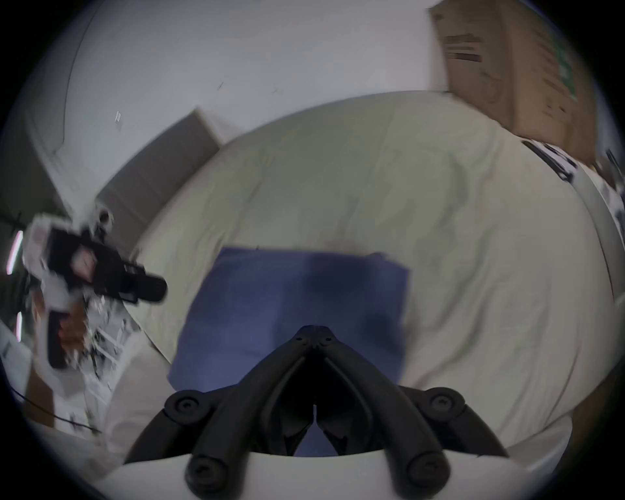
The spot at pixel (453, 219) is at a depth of 181 mm.
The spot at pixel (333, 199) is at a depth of 276 mm.
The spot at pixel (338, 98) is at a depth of 778 mm.
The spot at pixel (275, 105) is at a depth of 880 mm.
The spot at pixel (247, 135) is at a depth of 921 mm.
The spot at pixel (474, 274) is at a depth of 139 mm.
